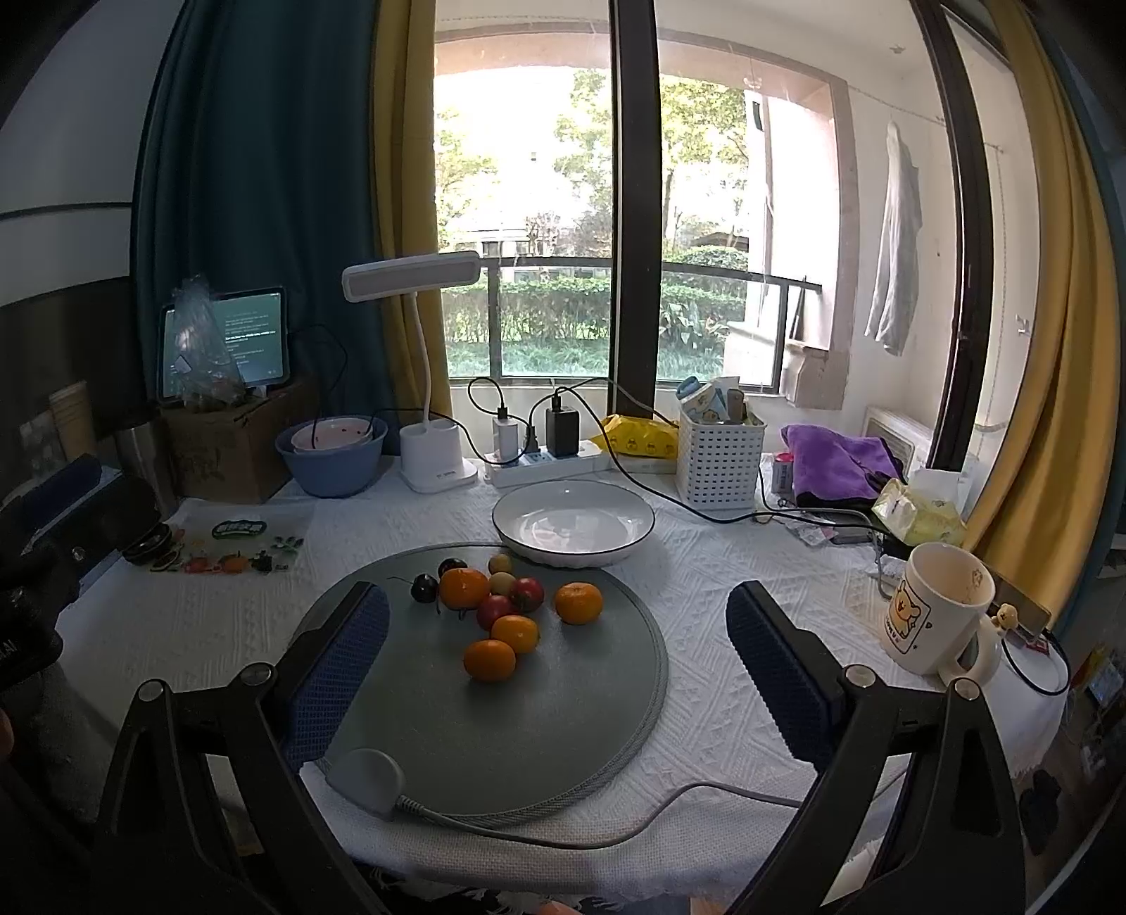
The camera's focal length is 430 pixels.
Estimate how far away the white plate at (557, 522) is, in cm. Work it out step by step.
True span ≈ 17.4 cm
Opposite edges: (494, 523), (654, 523)
Apparent span = 654 − 494 = 160 px
Depth = focal length × true span ÷ apparent span = 430 × 17.4 ÷ 160 = 46.8 cm
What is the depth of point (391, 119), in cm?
41.1
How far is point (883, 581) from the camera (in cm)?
34.9
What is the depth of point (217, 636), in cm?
28.7
